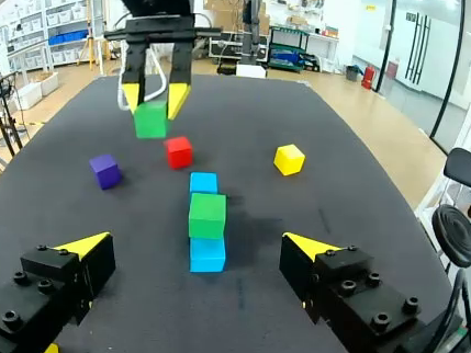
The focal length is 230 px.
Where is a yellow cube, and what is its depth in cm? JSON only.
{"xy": [290, 158], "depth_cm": 30.5}
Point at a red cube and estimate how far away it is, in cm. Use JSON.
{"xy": [178, 146], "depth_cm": 31.6}
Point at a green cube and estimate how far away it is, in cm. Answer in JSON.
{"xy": [206, 212], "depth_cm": 18.8}
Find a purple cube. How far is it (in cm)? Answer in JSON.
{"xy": [107, 171], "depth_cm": 27.3}
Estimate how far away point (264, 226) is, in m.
0.25
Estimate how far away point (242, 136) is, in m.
0.40
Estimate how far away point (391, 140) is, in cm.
195.1
